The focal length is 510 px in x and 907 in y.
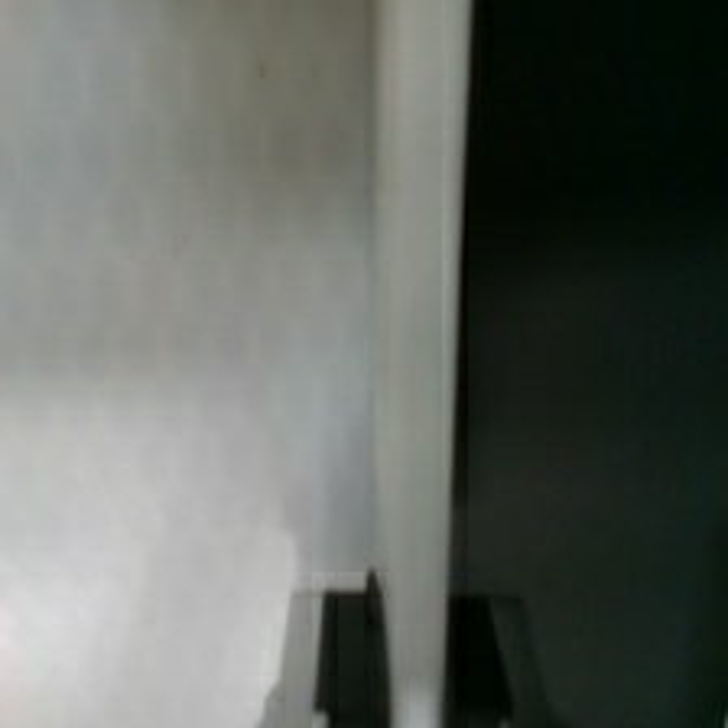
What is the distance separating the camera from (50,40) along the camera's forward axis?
4.48 inches

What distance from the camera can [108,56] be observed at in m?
0.115

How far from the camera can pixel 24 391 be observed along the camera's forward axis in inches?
5.06

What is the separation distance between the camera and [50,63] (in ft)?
0.376

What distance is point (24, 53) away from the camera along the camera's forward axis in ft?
0.373

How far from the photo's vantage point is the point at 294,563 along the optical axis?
0.475 ft
